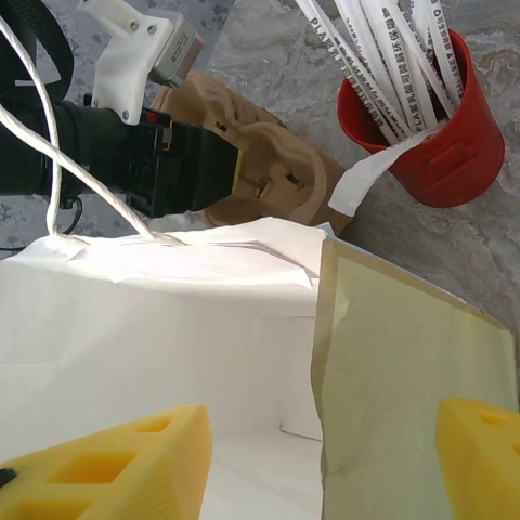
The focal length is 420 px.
Operator: Is the red can at (452, 168) leftward or rightward of the gripper?
Robot: Right.
Operator: How far forward along the gripper's pointing direction does the red can at (452, 168) sit relative to the gripper's fingertips? Report lengths in centimeters. A rough figure will do.
Robot: Approximately 23 centimetres.
